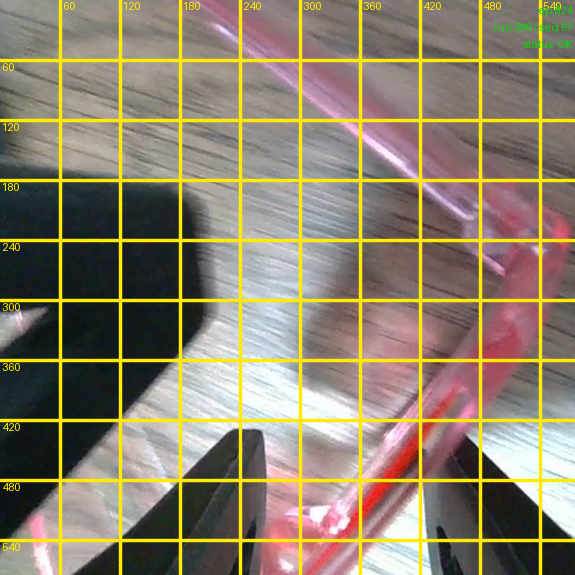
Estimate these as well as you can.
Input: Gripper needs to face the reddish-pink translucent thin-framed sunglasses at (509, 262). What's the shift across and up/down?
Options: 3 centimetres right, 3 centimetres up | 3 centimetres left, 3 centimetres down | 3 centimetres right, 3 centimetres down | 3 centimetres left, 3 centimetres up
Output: 3 centimetres right, 3 centimetres up
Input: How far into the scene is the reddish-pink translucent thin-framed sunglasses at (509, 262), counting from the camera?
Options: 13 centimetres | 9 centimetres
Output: 9 centimetres
